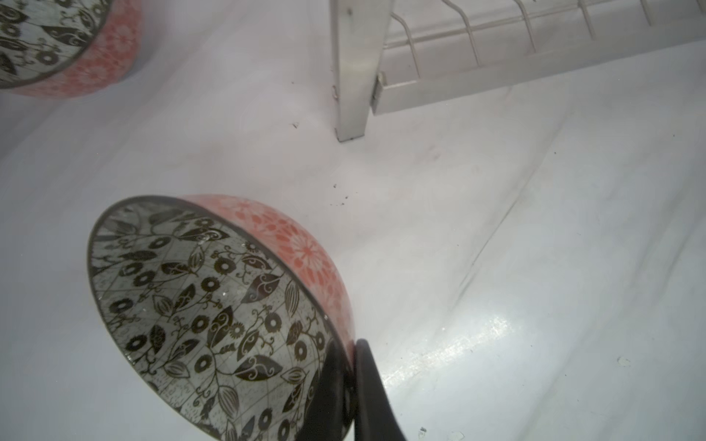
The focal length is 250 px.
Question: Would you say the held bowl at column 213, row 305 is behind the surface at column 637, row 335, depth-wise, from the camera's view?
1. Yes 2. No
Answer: 2

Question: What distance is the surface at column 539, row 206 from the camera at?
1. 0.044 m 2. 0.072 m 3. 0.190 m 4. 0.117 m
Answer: 3

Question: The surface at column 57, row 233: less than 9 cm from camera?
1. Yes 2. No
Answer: 2

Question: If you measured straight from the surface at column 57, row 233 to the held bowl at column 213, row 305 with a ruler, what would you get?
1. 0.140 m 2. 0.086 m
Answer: 1

